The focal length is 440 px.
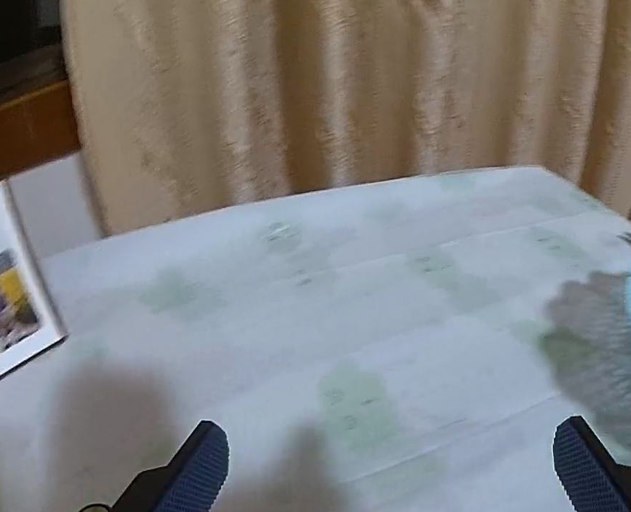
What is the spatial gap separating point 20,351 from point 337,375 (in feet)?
0.877

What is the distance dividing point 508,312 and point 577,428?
0.250 meters

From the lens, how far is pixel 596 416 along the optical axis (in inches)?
8.91

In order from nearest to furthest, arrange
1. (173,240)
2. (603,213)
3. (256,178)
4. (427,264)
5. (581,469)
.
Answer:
(581,469) < (427,264) < (173,240) < (603,213) < (256,178)

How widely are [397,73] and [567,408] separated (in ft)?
1.855

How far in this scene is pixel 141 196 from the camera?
2.123 ft

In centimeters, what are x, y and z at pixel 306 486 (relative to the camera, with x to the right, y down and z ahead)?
(-0.8, 12.3, 21.6)

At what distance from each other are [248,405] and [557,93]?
2.676 feet

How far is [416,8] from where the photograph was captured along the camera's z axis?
568mm

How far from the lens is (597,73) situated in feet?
2.274

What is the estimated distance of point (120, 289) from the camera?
0.382 meters

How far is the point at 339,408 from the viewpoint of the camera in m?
0.259

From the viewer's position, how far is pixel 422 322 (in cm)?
31.7

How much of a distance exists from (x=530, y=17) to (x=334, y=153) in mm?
429

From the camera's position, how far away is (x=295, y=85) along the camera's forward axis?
639 mm

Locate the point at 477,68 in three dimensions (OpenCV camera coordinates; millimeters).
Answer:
(283, -356, 731)

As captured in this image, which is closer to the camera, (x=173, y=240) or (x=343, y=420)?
(x=343, y=420)

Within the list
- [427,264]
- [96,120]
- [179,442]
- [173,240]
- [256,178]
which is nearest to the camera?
[179,442]

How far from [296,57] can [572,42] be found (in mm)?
522

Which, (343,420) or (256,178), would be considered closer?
(343,420)

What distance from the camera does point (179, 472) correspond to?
0.084 meters

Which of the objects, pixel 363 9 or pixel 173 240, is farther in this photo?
pixel 363 9

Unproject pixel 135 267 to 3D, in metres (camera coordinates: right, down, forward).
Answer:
(-0.173, 0.008, 0.400)
